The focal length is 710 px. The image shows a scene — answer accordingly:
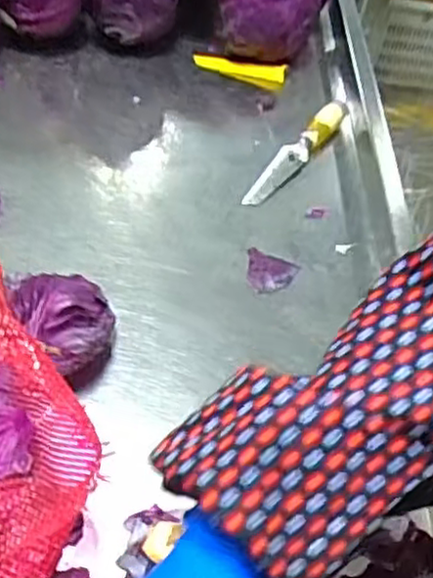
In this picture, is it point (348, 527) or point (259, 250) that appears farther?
point (259, 250)

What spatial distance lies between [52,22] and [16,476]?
62.6 cm

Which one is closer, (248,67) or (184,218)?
(184,218)

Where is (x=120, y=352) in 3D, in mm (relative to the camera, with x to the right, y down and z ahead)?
(-77, 51, 564)

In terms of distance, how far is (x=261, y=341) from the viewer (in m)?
0.597

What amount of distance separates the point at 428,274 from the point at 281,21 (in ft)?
2.258

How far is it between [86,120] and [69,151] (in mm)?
69

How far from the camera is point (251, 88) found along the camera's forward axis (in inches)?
35.83

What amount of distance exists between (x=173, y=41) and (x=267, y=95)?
0.142 meters

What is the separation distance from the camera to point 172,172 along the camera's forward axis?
29.85 inches

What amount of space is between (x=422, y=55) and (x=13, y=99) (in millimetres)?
2210

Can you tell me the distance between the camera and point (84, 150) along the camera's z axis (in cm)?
79.3

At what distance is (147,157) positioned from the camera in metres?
0.786

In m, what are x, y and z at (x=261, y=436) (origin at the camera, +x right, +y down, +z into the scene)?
(0.017, 0.056, 0.268)

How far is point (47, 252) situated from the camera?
638 millimetres

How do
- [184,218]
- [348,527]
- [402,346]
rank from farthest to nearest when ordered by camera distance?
[184,218], [402,346], [348,527]

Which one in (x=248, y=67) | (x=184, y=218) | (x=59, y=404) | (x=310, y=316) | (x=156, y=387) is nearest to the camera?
(x=59, y=404)

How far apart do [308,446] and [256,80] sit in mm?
727

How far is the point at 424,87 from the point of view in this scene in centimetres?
280.5

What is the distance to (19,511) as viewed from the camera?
0.436 metres

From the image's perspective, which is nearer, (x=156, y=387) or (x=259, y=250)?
(x=156, y=387)

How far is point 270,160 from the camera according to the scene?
80.4 centimetres

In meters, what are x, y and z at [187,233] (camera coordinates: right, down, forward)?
(-0.029, -0.051, 0.699)
